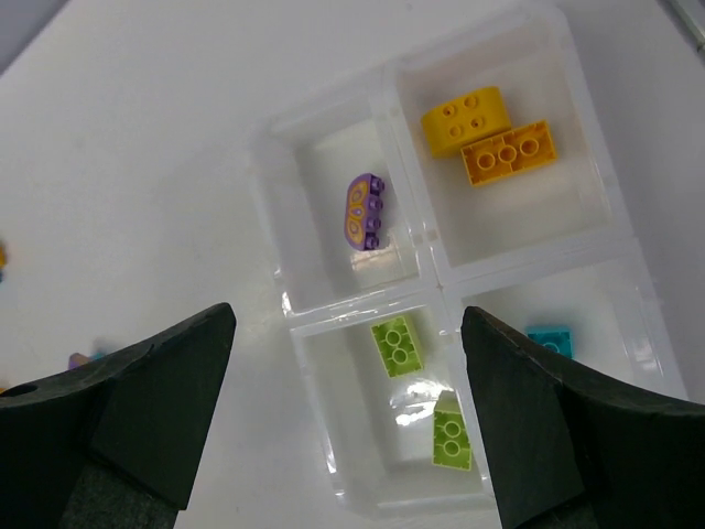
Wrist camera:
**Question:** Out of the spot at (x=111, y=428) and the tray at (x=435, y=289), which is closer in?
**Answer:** The spot at (x=111, y=428).

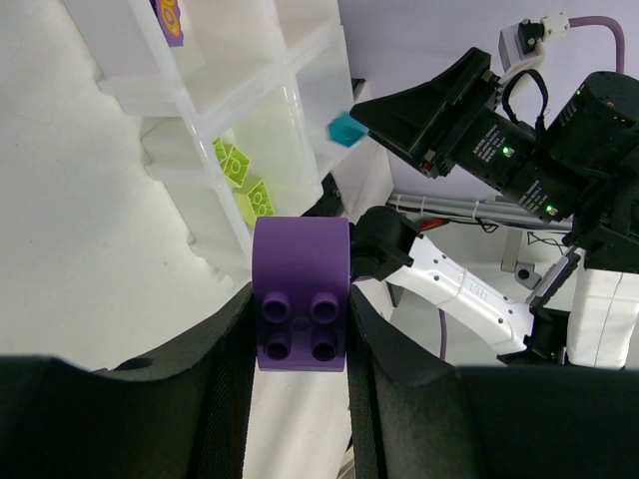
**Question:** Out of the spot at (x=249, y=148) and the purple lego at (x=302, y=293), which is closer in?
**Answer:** The purple lego at (x=302, y=293).

